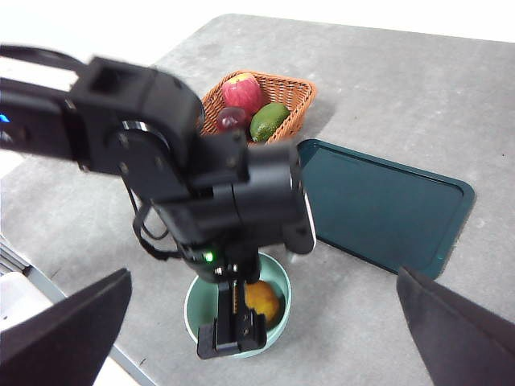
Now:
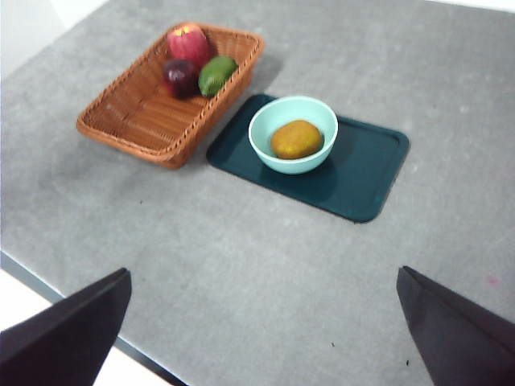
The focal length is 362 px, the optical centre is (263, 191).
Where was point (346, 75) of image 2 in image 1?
[402, 120]
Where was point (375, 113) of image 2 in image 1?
[435, 161]
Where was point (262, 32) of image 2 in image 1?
[315, 77]
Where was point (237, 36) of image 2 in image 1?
[290, 83]
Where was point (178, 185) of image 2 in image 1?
hidden
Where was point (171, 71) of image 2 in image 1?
[225, 118]
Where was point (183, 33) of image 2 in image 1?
[238, 81]
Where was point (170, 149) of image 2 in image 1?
hidden
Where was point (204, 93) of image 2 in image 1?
[255, 139]
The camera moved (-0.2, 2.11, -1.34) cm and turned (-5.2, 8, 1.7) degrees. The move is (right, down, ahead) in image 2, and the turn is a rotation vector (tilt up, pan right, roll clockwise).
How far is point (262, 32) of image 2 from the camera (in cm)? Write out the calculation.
Same point in image 1: (315, 77)
Lens distortion: small
With the camera's turn undone = (315, 77) rotated by (5.2, -8, -1.7) degrees = (261, 40)
Parallax in y = 40 - 32 = 8 px, too small to triangulate
Estimated depth ≈ 72.0 cm
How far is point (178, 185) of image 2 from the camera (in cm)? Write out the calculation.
Same point in image 1: hidden, so can't triangulate
Estimated depth ≈ 52.9 cm
